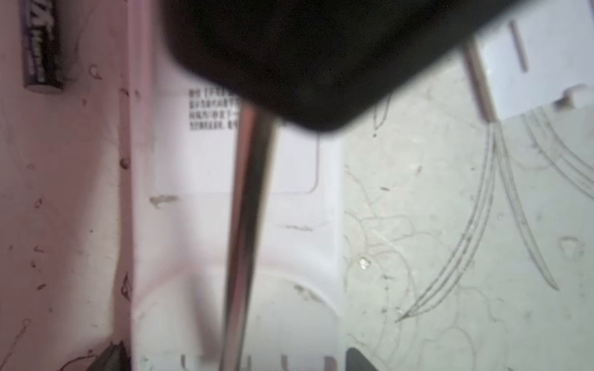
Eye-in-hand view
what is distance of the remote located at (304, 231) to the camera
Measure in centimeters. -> 7.8 centimeters
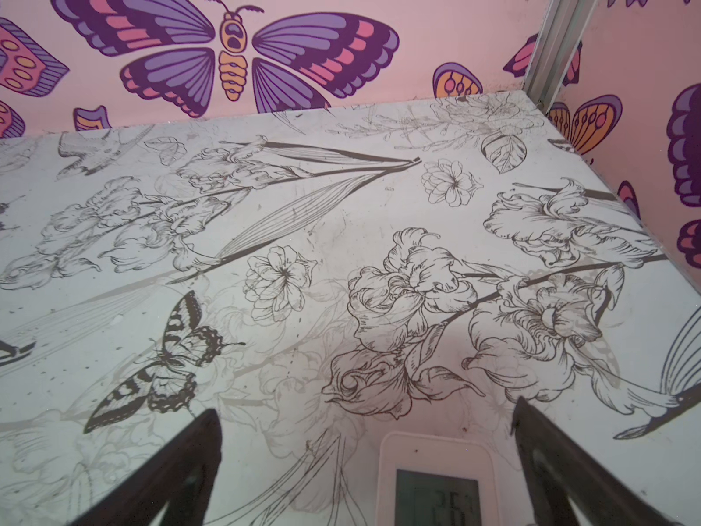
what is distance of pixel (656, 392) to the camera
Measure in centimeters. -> 16.2 centimeters
